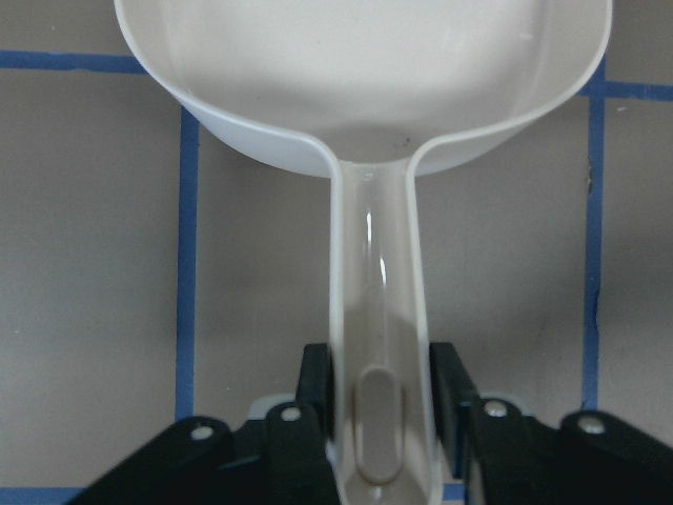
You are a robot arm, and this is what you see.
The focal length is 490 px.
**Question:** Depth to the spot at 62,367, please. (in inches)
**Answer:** Around 10.6 in.

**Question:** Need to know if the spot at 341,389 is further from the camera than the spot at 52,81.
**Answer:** No.

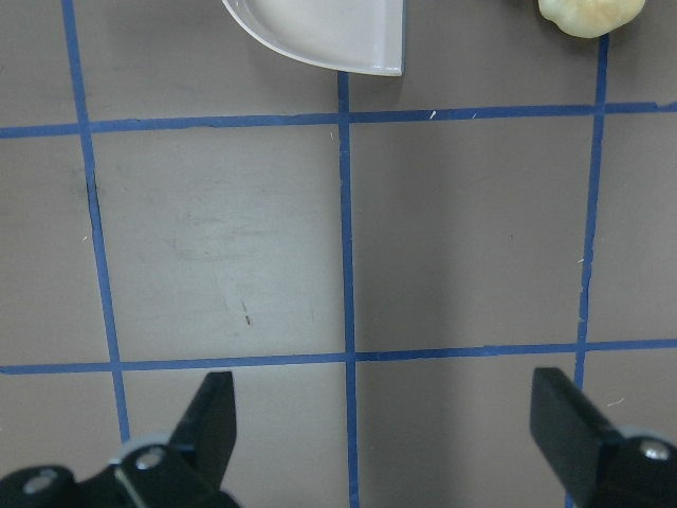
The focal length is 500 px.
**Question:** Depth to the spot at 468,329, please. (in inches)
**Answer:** Around 19.8 in.

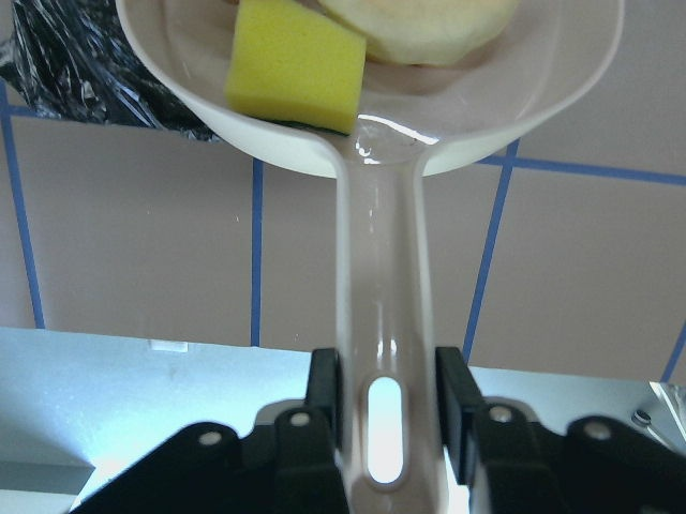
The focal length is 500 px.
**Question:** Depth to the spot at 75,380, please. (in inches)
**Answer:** Around 59.9 in.

